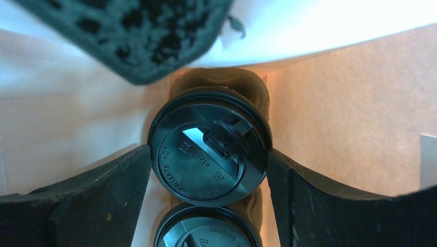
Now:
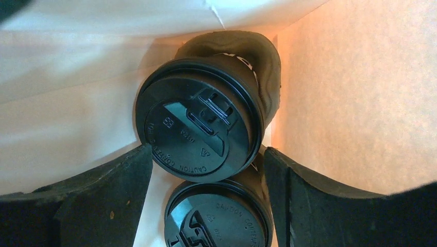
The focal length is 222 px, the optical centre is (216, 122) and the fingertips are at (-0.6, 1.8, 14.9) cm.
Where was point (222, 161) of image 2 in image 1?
[235, 184]
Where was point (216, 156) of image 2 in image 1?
[229, 179]
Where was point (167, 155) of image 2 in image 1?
[178, 181]
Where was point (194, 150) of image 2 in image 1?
[207, 173]
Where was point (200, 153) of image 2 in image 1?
[214, 176]
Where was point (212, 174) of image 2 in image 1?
[222, 198]
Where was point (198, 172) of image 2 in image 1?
[209, 197]
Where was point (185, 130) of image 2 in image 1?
[201, 155]
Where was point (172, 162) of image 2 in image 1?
[184, 188]
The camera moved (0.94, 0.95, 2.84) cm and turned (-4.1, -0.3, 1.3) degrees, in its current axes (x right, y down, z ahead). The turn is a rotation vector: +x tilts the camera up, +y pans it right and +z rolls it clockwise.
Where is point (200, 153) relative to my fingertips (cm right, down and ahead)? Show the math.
In image 1: (214, 176)
Lens distortion: small
Corrected for the turn = (214, 176) rotated by (4.1, 0.3, -1.3) degrees = (216, 159)
Parallax in x = 216 - 200 = 16 px
Pixels from centre = 216 - 216 = 0 px
Depth = (focal length * move right - pixels from centre * move ahead) / parallax = (222 * 0.94 - 0 * 2.84) / 16 = (208.68 - 0) / 16 = 208.68 / 16 = 13.0 cm
Right of the camera = (x - centre x) * depth / focal length = (200 - 216) * 13.0 / 222 = -0.9 cm
Down from the camera = (y - centre y) * depth / focal length = (153 - 122) * 13.0 / 222 = 1.8 cm
Offset = (right, down, depth) - fingertips = (-0.9, 1.8, 13.0) - (-0.6, 1.8, 14.9) = (-0.3, 0.0, -1.9) cm
Would closing now pinch that exact spot? maybe
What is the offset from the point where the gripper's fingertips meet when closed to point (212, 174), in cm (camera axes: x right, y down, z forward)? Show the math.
In image 1: (222, 198)
Lens distortion: small
Corrected for the turn = (222, 198) rotated by (4.1, 0.3, -1.3) degrees = (225, 180)
Parallax in x = 225 - 212 = 13 px
Pixels from centre = 225 - 216 = 9 px
Depth = (focal length * move right - pixels from centre * move ahead) / parallax = (222 * 0.94 - 9 * 2.84) / 13 = (208.68 - 25.56) / 13 = 183.12 / 13 = 14.1 cm
Right of the camera = (x - centre x) * depth / focal length = (212 - 216) * 14.1 / 222 = -0.3 cm
Down from the camera = (y - centre y) * depth / focal length = (174 - 122) * 14.1 / 222 = 3.3 cm
Offset = (right, down, depth) - fingertips = (-0.3, 3.3, 14.1) - (-0.6, 1.8, 14.9) = (0.3, 1.5, -0.8) cm
Would closing now pinch that exact spot? yes
